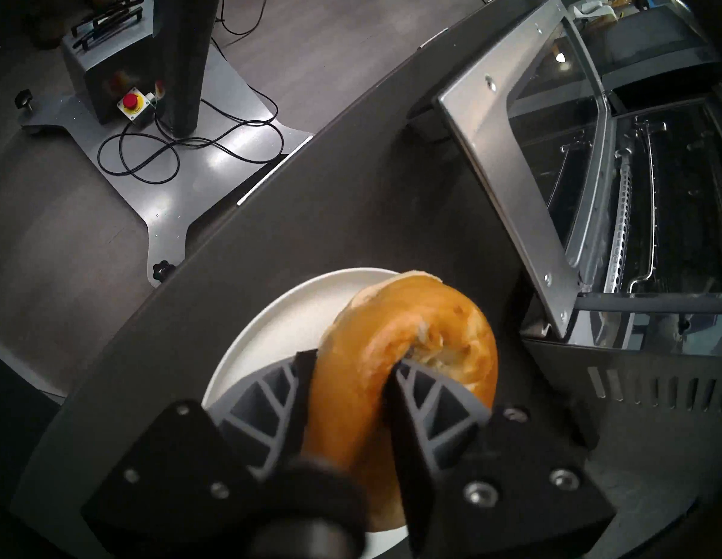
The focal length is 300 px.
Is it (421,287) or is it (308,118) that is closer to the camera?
(421,287)

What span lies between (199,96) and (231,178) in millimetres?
253

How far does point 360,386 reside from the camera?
96 millimetres

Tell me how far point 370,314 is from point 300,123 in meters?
1.154

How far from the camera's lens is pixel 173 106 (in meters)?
0.636

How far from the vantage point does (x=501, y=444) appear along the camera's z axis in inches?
2.49

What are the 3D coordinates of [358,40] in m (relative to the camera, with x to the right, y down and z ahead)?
(-0.005, -1.135, 1.245)

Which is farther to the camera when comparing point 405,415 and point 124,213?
point 124,213

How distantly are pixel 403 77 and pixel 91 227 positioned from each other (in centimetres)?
91.0

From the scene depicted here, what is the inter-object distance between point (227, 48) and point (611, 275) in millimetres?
1305

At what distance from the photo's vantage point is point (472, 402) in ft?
0.275

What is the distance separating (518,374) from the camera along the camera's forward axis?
0.272 meters

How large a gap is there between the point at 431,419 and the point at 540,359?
20.9 cm

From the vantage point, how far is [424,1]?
151.1 centimetres

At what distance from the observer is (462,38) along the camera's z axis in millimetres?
264

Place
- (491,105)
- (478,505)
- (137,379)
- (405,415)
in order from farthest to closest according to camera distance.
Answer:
(491,105) → (137,379) → (405,415) → (478,505)

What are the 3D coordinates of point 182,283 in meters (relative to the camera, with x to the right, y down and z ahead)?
(-0.085, 0.002, 0.131)

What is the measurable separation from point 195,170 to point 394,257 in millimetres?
848

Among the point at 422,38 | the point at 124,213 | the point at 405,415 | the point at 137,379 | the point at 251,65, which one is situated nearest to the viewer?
the point at 405,415

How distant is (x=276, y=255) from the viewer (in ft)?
0.514

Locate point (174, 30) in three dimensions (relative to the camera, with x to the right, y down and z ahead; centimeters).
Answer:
(-32.9, -44.6, 40.8)

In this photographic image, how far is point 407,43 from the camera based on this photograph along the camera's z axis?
140.9cm

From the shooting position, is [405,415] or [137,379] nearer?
[405,415]
